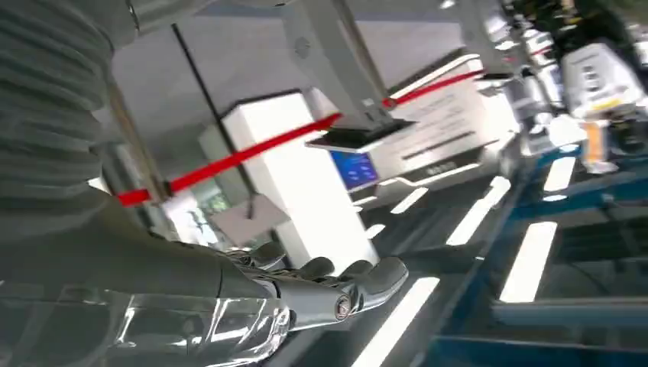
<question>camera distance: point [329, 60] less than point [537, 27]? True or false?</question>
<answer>true</answer>
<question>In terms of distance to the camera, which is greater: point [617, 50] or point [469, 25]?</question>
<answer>point [469, 25]</answer>
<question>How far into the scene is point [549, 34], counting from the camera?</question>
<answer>188 cm</answer>
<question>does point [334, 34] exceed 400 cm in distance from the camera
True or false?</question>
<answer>false</answer>
